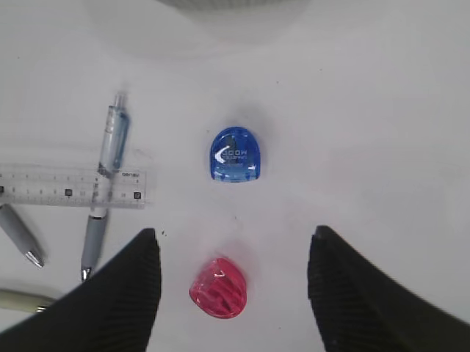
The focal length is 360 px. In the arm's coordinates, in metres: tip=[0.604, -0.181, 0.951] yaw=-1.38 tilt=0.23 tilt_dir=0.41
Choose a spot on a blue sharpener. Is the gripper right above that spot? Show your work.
Blue sharpener: pixel (235, 155)
Spot straight below the gripper: (238, 159)
Gap right in the image ≈ -0.002 m
Gap up in the image ≈ 0.004 m
Image right, in the arm's axes = (cos(yaw), sin(yaw)) = (cos(-1.38), sin(-1.38)) = (0.190, -0.982)
Image up, in the arm's axes = (-sin(yaw), cos(yaw)) = (0.982, 0.190)
Move = gap right × image right + gap up × image up = -0.002 × (0.190, -0.982) + 0.004 × (0.982, 0.190) = (0.004, 0.003) m
Target = tip + move = (0.604, -0.181) + (0.004, 0.003) = (0.608, -0.178) m
Length of the move = √(0.004² + 0.003²) = 0.005 m
Lined up (within 0.02 m)? 0.005 < 0.02, so yes
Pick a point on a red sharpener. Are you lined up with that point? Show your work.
Red sharpener: pixel (219, 287)
Spot straight below the gripper: (238, 159)
Gap right in the image ≈ -0.014 m
Gap up in the image ≈ -0.096 m
Image right, in the arm's axes = (cos(yaw), sin(yaw)) = (cos(-1.38), sin(-1.38)) = (0.190, -0.982)
Image up, in the arm's axes = (-sin(yaw), cos(yaw)) = (0.982, 0.190)
Move = gap right × image right + gap up × image up = -0.014 × (0.190, -0.982) + (-0.096) × (0.982, 0.190) = (-0.097, -0.004) m
Target = tip + move = (0.604, -0.181) + (-0.097, -0.004) = (0.507, -0.185) m
Length of the move = √((-0.097)² + (-0.004)²) = 0.097 m
Lined up (within 0.02 m)? 0.097 ≥ 0.02, so no
